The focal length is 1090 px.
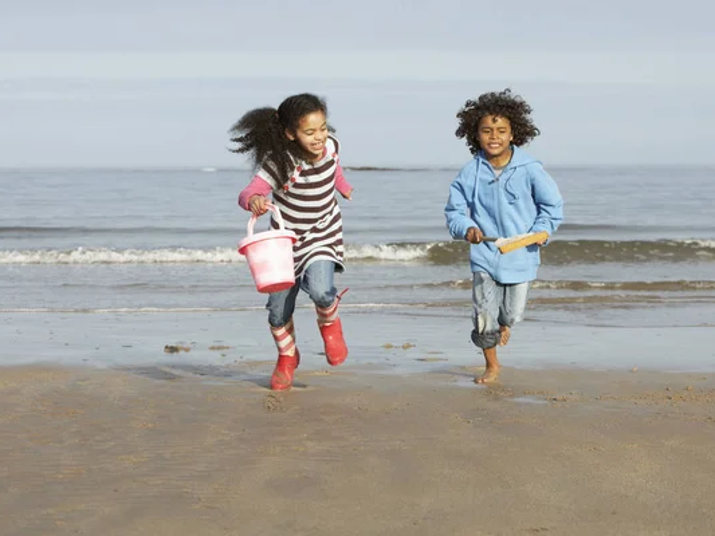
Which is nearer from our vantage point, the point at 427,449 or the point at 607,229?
the point at 427,449

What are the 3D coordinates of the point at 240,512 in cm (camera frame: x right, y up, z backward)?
(-39, -82, -365)

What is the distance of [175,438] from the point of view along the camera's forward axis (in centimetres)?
473

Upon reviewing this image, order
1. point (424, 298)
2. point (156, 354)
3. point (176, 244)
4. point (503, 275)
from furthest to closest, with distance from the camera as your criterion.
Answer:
1. point (176, 244)
2. point (424, 298)
3. point (156, 354)
4. point (503, 275)

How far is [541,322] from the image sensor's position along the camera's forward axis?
9562mm

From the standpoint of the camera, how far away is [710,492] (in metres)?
3.85

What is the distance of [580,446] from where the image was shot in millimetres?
4513

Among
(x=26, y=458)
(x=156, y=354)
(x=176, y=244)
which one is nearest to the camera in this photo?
(x=26, y=458)

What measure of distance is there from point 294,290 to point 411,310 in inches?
194

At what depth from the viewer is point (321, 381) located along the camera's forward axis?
6366 millimetres

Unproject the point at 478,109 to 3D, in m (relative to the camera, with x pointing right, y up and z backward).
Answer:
(0.70, 0.92, -6.30)

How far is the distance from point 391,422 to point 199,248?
15990 millimetres

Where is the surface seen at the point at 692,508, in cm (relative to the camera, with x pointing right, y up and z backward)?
(113, -81, -367)

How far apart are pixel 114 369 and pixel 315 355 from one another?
1.39 metres

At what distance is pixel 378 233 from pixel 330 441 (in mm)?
19604

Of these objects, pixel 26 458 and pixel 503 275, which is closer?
pixel 26 458

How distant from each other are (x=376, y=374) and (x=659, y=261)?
1235 cm

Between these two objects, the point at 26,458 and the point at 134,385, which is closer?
the point at 26,458

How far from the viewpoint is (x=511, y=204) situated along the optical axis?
6.15 metres

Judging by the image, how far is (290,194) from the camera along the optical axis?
5770mm

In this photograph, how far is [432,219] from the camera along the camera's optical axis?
2800cm

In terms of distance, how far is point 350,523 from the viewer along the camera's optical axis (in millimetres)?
3555

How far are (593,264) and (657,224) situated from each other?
370 inches
